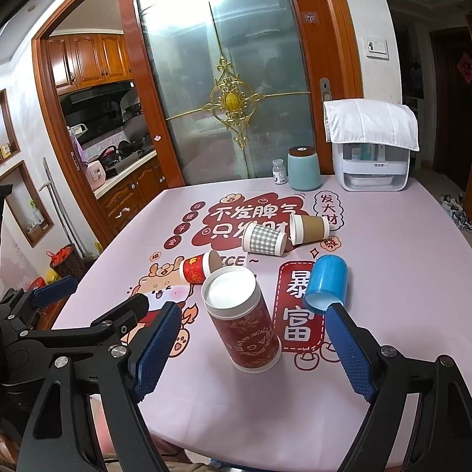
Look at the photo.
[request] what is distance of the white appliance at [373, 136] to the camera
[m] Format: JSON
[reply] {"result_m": 0.515}
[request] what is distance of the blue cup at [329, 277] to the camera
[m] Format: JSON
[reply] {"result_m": 0.361}
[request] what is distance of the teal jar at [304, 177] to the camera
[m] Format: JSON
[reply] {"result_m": 0.697}
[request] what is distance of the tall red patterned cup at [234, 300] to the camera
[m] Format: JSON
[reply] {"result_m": 0.227}
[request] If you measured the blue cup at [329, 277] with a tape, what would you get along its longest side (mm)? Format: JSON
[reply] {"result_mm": 110}
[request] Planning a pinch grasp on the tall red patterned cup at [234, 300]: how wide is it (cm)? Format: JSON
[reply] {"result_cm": 6.5}
